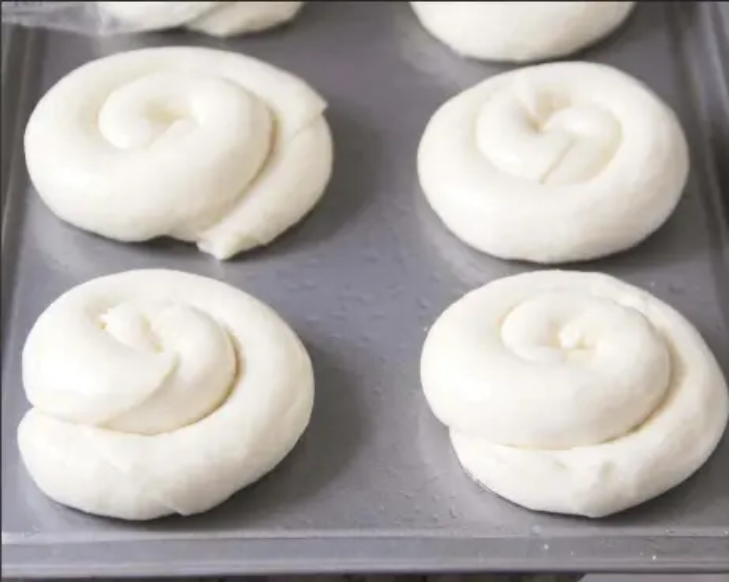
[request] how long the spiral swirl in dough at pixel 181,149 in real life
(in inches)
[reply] 4 inches
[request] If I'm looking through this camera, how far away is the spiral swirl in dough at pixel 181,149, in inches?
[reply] 23 inches
